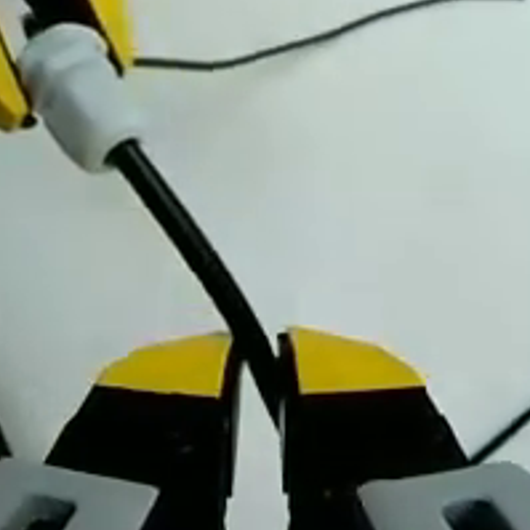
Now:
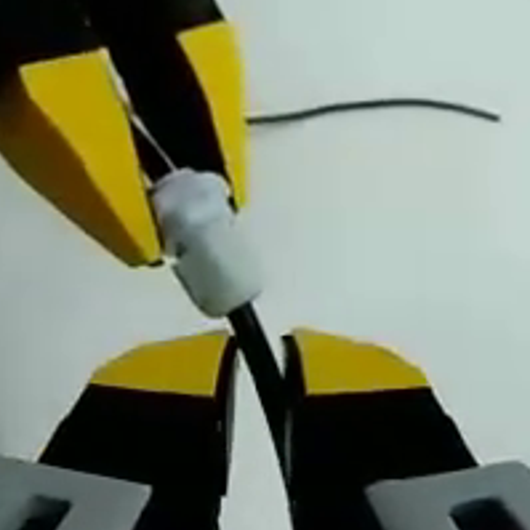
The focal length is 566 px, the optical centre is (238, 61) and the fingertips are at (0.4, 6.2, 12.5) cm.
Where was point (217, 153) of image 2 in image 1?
[88, 13]
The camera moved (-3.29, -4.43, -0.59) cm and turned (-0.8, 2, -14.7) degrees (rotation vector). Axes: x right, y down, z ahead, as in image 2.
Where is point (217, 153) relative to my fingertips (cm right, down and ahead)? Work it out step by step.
Same point in image 1: (88, 13)
Lens distortion: small
With the camera's turn undone = (88, 13) rotated by (0.8, -2, 14.7) degrees = (85, -35)
Shift in y = -35 - 153 = -188 px
Pixels from centre = -35 - 61 = -96 px
Depth = (focal length * move down - pixels from centre * move ahead) / shift = (566 * (-4.43) - (-96) * (-0.59)) / (-188) = (-2507.38 - 56.64) / (-188) = -2564.02 / (-188) = 13.6 cm
Right of the camera = (x - centre x) * depth / focal length = (217 - 238) * 13.6 / 566 = -0.5 cm
Down from the camera = (y - centre y) * depth / focal length = (153 - 61) * 13.6 / 566 = 2.2 cm
From the fingertips = (right, down, depth) - fingertips = (-0.5, 2.2, 13.6) - (0.4, 6.2, 12.5) = (-0.9, -4.0, 1.1) cm
If I closed now, would that point be between the fingertips? no
